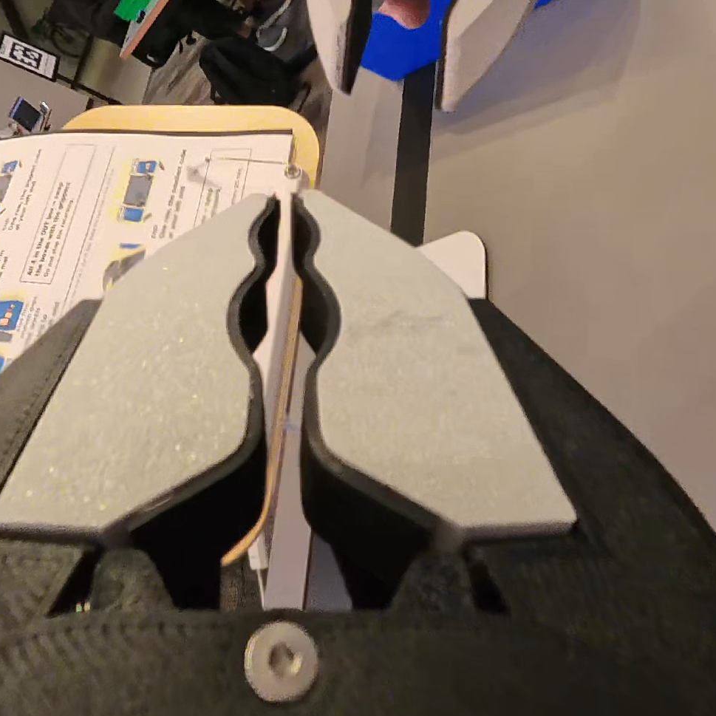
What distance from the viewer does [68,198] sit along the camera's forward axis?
0.440 meters

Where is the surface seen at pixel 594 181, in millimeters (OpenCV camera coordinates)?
(165, -131, 438)

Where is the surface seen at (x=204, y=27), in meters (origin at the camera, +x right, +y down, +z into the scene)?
(-0.687, -1.443, 2.317)

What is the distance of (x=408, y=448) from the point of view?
0.247 ft

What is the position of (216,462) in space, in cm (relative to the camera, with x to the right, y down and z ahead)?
(-1.7, 1.1, 7.1)

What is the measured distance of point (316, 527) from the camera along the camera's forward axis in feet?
0.267

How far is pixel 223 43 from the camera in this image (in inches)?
91.18

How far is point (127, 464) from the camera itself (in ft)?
0.228

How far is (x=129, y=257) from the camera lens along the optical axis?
0.422m

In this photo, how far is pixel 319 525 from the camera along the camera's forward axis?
0.263ft

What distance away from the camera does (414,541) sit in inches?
2.77

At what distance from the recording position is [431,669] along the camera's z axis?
0.181ft
